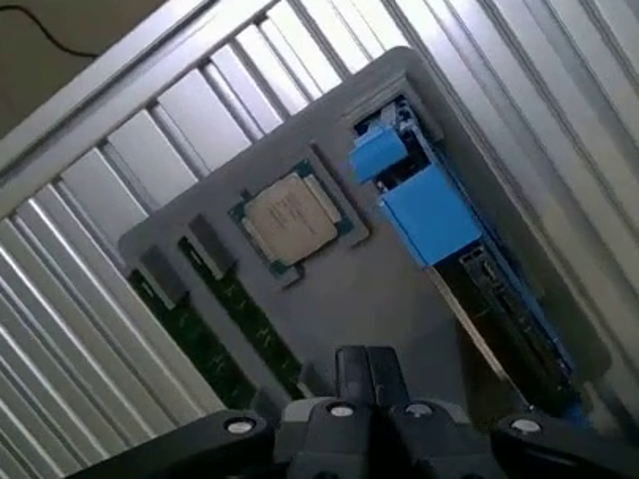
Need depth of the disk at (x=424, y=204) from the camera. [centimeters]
I'd estimate 18.0 cm.
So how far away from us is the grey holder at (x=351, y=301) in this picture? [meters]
It's roughly 0.360 m from the lens.
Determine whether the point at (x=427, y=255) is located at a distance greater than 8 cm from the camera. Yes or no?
Yes.
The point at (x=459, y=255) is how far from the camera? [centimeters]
Somewhere near 18.9 cm.
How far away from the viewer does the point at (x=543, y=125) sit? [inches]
About 12.7 in.
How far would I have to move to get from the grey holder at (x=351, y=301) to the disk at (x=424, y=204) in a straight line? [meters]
Estimated: 0.186 m.
